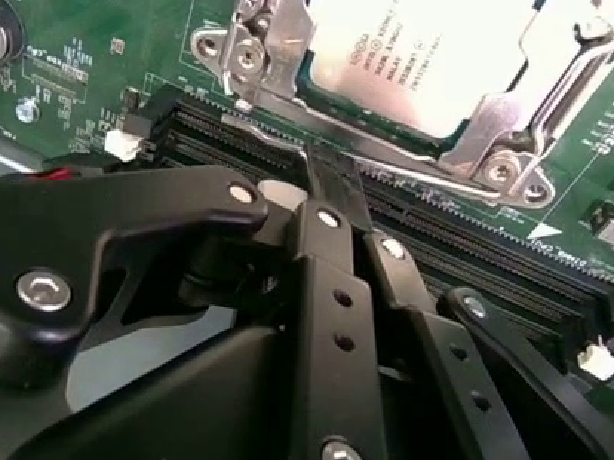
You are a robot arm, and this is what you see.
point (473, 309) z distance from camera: 12.1 cm
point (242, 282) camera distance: 11.6 cm
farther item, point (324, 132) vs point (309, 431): point (324, 132)
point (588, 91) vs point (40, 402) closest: point (40, 402)
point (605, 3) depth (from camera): 11.8 cm
